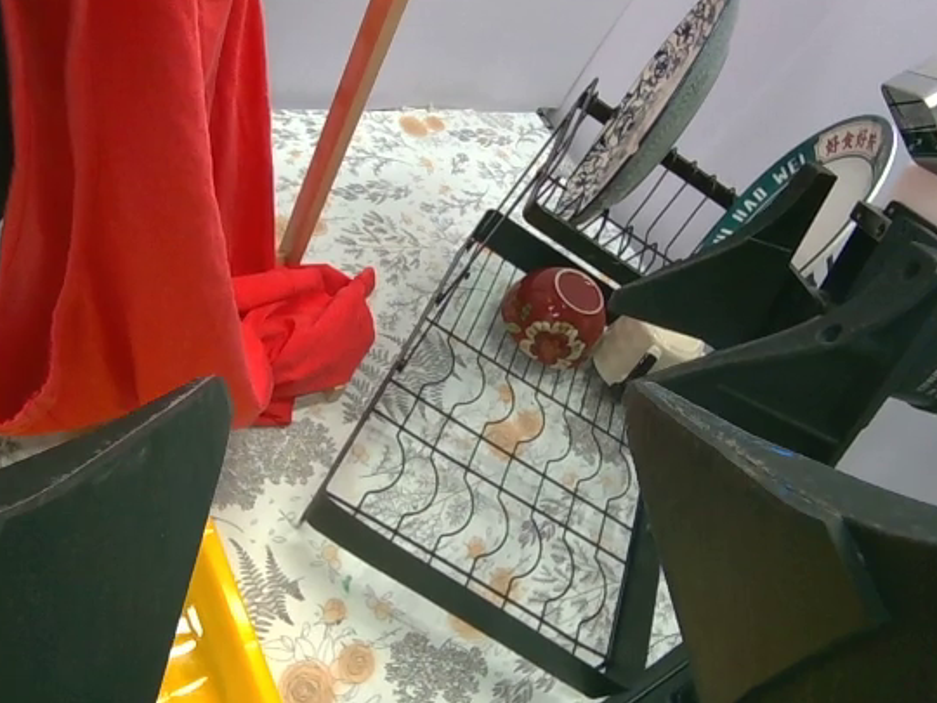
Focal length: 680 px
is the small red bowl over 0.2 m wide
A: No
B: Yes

A

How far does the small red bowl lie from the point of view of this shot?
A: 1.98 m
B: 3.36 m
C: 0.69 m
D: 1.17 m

C

